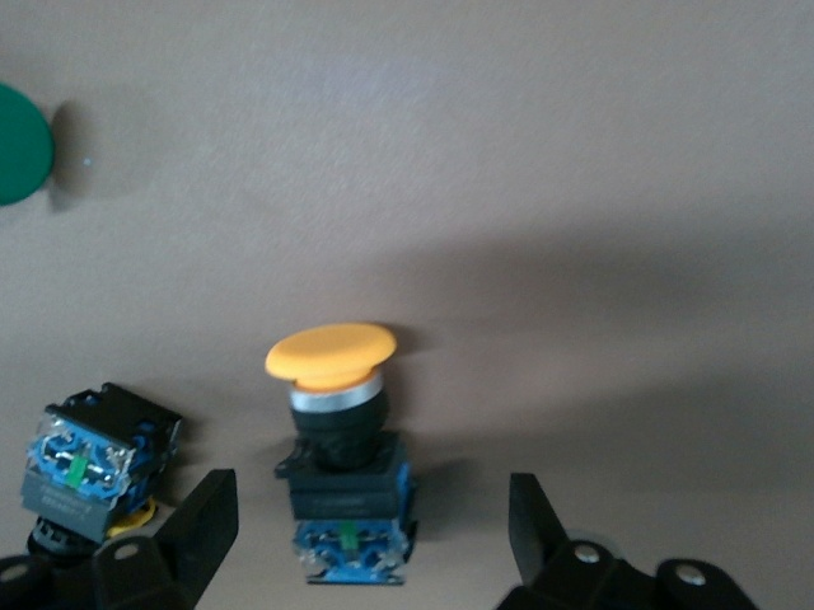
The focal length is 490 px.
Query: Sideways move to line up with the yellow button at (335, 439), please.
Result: left: 0.4 in
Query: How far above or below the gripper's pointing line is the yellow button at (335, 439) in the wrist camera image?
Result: up: 0.9 in
